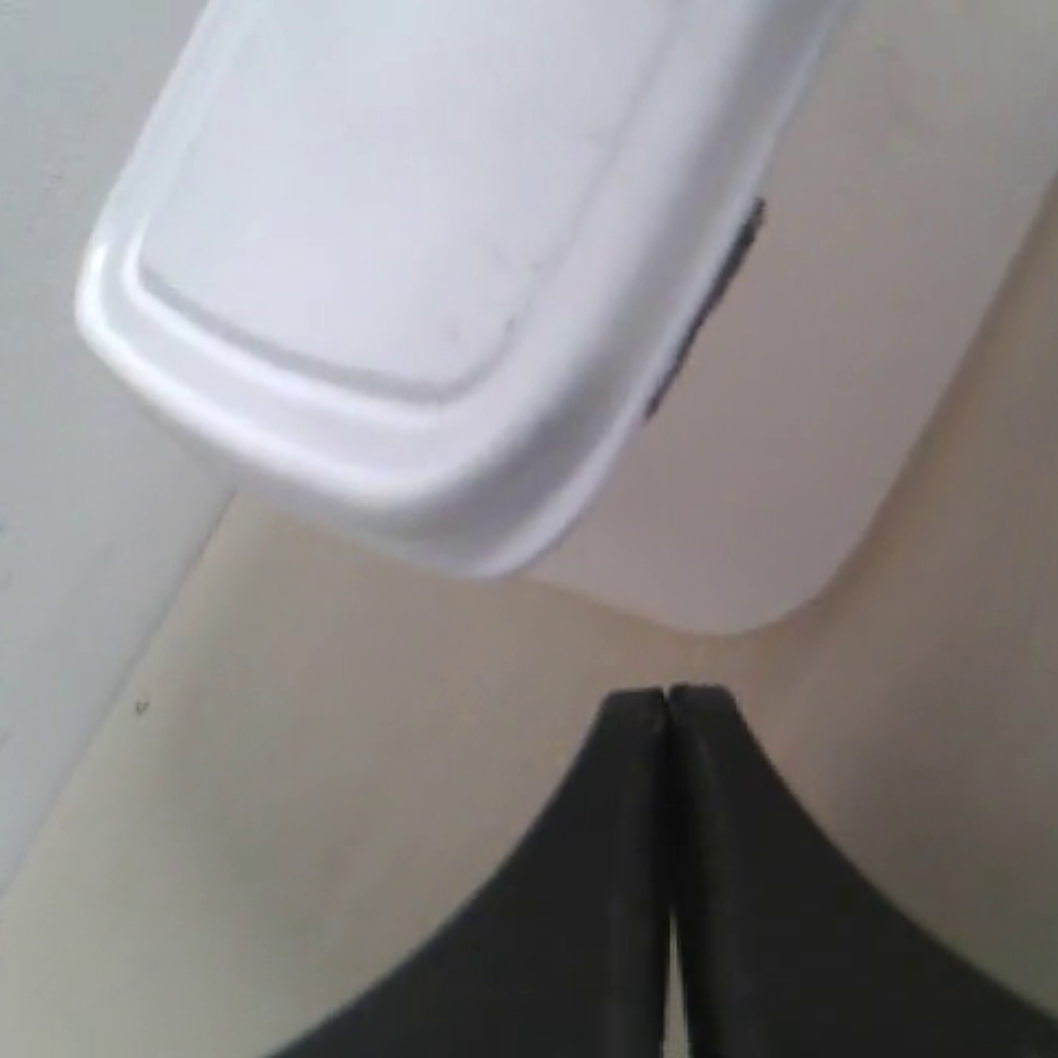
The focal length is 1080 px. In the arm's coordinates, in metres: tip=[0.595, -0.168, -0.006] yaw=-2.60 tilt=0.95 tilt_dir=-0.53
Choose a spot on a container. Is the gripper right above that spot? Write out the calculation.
Container: pixel (439, 243)
Going straight down, the gripper lands at: (795, 804)
Offset right in the image ≈ -0.012 m
Offset up in the image ≈ 0.056 m
Image right, in the arm's axes = (cos(yaw), sin(yaw)) = (cos(-2.60), sin(-2.60)) = (-0.857, -0.516)
Image up, in the arm's axes = (-sin(yaw), cos(yaw)) = (0.516, -0.857)
Move = offset right · image right + offset up · image up = -0.012 · (-0.857, -0.516) + 0.056 · (0.516, -0.857) = (0.039, -0.042) m
New position = tip + move = (0.595, -0.168) + (0.039, -0.042) = (0.634, -0.210) m
Length of the move = √(0.039² + (-0.042)²) = 0.057 m
Lined up (within 0.02 m)? 0.057 ≥ 0.02, so no
